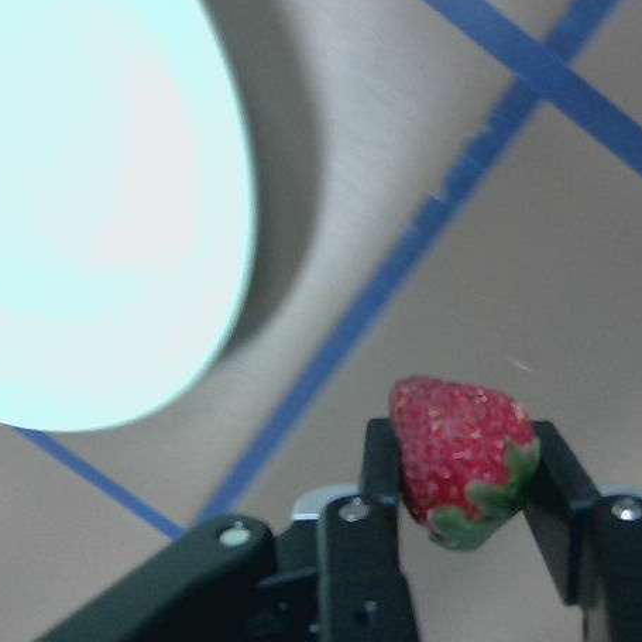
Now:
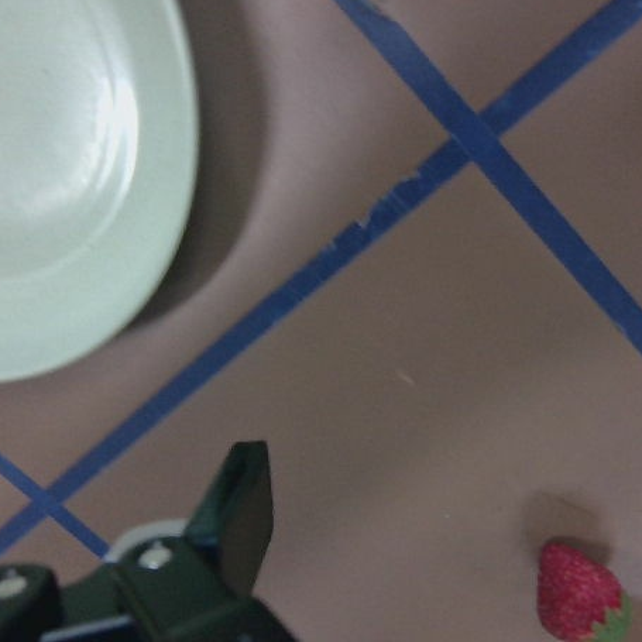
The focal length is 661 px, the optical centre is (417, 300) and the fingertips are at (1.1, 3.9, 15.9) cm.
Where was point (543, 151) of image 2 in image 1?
[628, 71]
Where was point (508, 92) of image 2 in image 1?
[570, 8]
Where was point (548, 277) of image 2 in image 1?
out of view
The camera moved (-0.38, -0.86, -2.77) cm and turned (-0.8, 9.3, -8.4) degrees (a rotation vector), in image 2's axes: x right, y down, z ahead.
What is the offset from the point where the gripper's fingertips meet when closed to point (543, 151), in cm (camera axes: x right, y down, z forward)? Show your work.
Match in image 1: (628, 71)
Lens distortion: small
Without the rotation = (628, 71) rotated by (0.8, -9.3, 8.4) degrees = (546, 95)
Parallax in y = 95 − 151 = -56 px
Pixels from centre = 95 − 300 = -205 px
Depth = (focal length × move down − pixels from centre × move ahead) / parallax = (661 × (-0.86) − (-205) × (-2.77)) / (-56) = (-568.46 − 567.85) / (-56) = -1136.31 / (-56) = 20.3 cm
Right of the camera = (x − centre x) × depth / focal length = (543 − 417) × 20.3 / 661 = 3.9 cm
Down from the camera = (y − centre y) × depth / focal length = (151 − 300) × 20.3 / 661 = -4.6 cm
Offset = (right, down, depth) − fingertips = (3.9, -4.6, 20.3) − (1.1, 3.9, 15.9) = (2.8, -8.5, 4.4) cm
Is that point where the fingertips would close? no
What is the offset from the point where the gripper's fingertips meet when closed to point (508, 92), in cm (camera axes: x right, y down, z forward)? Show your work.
Match in image 1: (570, 8)
Lens distortion: small
Without the rotation = (570, 8) rotated by (0.8, -9.3, 8.4) degrees = (501, 23)
Parallax in y = 23 − 92 = -69 px
Pixels from centre = 23 − 300 = -277 px
Depth = (focal length × move down − pixels from centre × move ahead) / parallax = (661 × (-0.86) − (-277) × (-2.77)) / (-69) = (-568.46 − 767.29) / (-69) = -1335.75 / (-69) = 19.4 cm
Right of the camera = (x − centre x) × depth / focal length = (508 − 417) × 19.4 / 661 = 2.7 cm
Down from the camera = (y − centre y) × depth / focal length = (92 − 300) × 19.4 / 661 = -6.1 cm
Offset = (right, down, depth) − fingertips = (2.7, -6.1, 19.4) − (1.1, 3.9, 15.9) = (1.6, -10.0, 3.5) cm
Is that point where the fingertips would close? no
